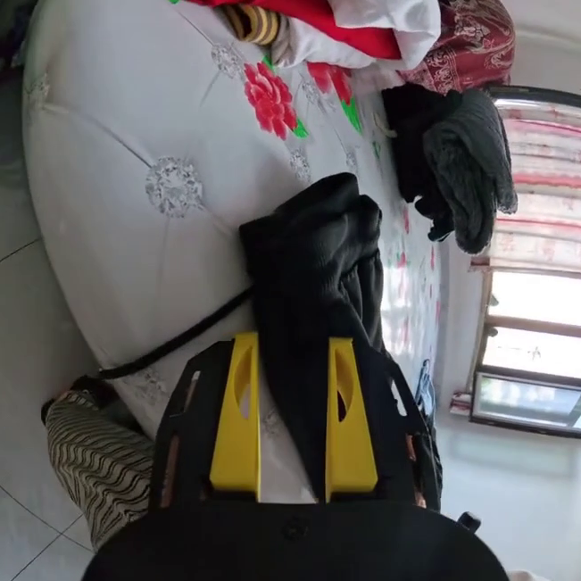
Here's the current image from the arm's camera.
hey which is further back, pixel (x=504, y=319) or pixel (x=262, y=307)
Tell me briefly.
The farther one is pixel (x=504, y=319).
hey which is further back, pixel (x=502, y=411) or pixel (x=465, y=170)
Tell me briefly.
The farther one is pixel (x=502, y=411).
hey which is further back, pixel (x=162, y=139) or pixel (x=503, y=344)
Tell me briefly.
The farther one is pixel (x=503, y=344).
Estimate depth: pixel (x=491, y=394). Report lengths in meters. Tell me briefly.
Estimated at 1.98m.
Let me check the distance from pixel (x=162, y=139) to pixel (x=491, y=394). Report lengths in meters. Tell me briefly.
That's roughly 3.11m.
